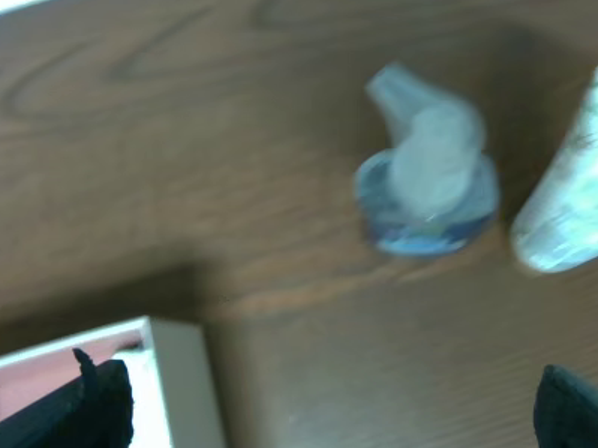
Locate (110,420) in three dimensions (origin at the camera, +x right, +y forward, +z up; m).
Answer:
(-0.034, 0.090, -0.036)

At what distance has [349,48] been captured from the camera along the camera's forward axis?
0.412m

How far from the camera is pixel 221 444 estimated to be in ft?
1.112

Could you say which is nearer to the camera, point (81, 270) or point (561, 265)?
point (561, 265)

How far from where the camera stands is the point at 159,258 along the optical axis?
0.391 meters

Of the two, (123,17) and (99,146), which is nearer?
(99,146)

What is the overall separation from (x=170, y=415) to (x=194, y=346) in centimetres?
7.1

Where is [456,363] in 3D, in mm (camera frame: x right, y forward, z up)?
(110, 333, -98)

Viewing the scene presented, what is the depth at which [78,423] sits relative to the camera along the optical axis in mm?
79

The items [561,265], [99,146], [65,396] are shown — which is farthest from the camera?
[99,146]

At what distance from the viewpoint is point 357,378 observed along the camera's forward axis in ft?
1.123

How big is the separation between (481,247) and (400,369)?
0.349 ft

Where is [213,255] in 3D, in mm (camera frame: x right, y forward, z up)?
(-66, 384, -24)

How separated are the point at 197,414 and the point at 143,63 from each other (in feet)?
0.993

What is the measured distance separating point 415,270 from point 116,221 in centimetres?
24.3

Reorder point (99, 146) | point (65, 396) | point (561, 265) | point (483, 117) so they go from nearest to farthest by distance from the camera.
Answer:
point (65, 396)
point (561, 265)
point (483, 117)
point (99, 146)

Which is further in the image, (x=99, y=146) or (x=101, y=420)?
(x=99, y=146)

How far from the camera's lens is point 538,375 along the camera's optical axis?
1.055ft

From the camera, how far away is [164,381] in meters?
0.281

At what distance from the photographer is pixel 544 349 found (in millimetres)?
325

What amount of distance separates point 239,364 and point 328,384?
0.221 feet

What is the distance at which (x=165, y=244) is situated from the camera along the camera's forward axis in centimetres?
39.3

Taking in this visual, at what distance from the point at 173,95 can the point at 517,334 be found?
0.338 meters
